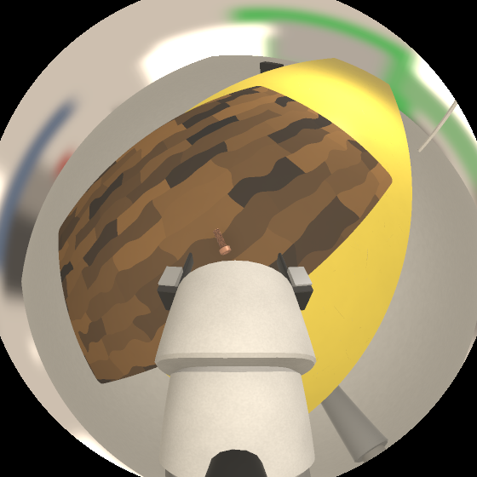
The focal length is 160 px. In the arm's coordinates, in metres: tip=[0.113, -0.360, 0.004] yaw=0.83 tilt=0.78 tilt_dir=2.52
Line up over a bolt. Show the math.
Bolt: at (221, 243)
Spot straight below the gripper: (238, 262)
Error right in the image ~ -0.017 m
Error up in the image ~ 0.020 m
Image right, in the arm's axes = (cos(yaw), sin(yaw)) = (cos(0.83), sin(0.83)) = (0.675, 0.738)
Image up, in the arm's axes = (-sin(yaw), cos(yaw)) = (-0.738, 0.675)
Move = error right * image right + error up * image up = -0.017 * (0.675, 0.738) + 0.020 * (-0.738, 0.675) = (-0.026, 0.001) m
Target = tip + move = (0.113, -0.360) + (-0.026, 0.001) = (0.087, -0.359) m
Distance to move = sqrt((-0.026)**2 + 0.001**2) = 0.026 m
Lined up already (within 0.02 m)? 0.026 >= 0.02, so no
